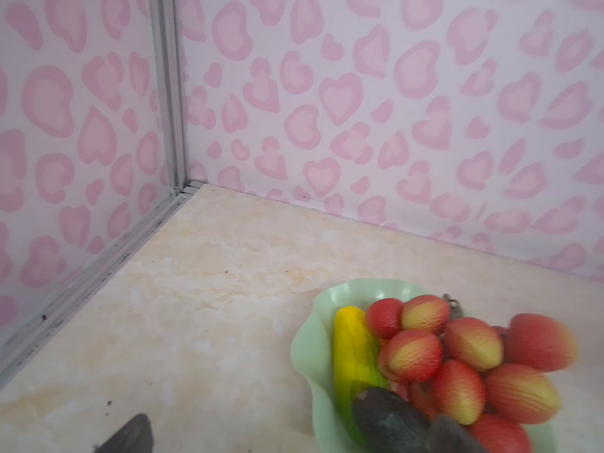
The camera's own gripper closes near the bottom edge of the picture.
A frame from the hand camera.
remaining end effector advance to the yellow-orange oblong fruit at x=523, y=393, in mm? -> 77 millimeters
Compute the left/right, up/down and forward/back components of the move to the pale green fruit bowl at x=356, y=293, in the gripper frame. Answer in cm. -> right: 8.1 centimeters, then down: 9.6 centimeters, then forward: 23.0 centimeters
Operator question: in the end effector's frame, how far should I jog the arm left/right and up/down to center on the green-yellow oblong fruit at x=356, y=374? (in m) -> right: 0.065 meters, then down: 0.124 meters
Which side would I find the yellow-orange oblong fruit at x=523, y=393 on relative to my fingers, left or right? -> right
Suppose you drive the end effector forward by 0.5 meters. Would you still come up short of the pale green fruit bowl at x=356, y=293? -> no
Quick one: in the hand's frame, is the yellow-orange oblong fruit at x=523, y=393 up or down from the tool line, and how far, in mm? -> down: 75 millimeters
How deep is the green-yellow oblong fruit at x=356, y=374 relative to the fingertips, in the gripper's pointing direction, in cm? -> 14.1 centimeters
